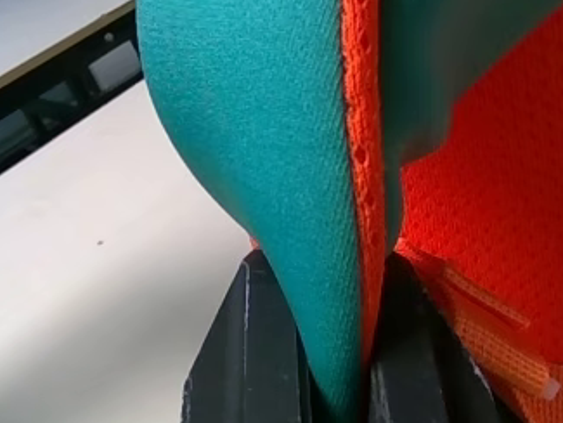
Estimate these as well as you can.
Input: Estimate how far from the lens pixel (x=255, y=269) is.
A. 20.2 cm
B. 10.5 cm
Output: B. 10.5 cm
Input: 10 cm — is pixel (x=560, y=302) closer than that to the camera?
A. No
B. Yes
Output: A. No
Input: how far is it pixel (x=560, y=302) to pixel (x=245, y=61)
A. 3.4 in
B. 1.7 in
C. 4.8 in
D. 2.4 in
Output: C. 4.8 in
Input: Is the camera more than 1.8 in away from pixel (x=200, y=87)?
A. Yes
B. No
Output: A. Yes
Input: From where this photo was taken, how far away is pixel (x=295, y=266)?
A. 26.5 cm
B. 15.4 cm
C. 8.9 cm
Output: C. 8.9 cm
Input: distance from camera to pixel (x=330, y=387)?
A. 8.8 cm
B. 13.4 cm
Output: A. 8.8 cm
